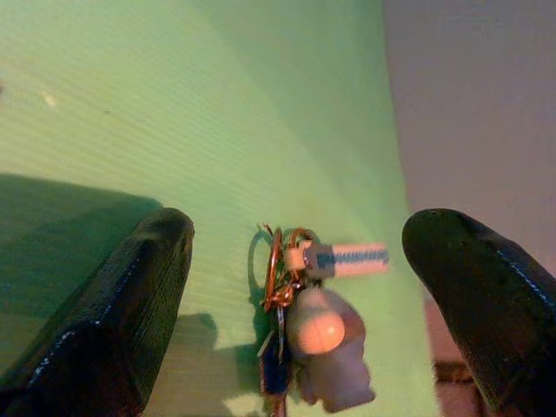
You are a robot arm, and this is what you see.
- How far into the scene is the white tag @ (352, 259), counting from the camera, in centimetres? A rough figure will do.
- 15 cm.
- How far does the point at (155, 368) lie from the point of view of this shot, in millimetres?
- 77 mm.
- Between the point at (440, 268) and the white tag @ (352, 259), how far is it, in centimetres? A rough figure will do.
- 6 cm.
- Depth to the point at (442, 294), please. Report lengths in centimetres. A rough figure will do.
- 9 cm.
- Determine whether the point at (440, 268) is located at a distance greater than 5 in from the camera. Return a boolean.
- False
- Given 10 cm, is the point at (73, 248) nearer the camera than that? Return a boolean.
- True
